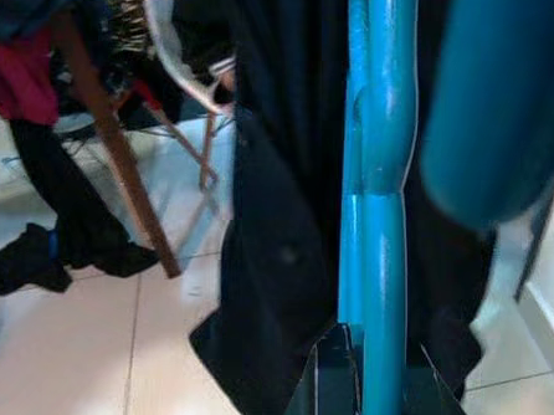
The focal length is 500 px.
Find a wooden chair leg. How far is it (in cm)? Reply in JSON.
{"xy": [66, 34], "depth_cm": 88.5}
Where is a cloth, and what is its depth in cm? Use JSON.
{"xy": [5, 75], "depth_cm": 85.2}
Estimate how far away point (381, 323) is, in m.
0.07
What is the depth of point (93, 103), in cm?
99.7
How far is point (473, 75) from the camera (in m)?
0.07
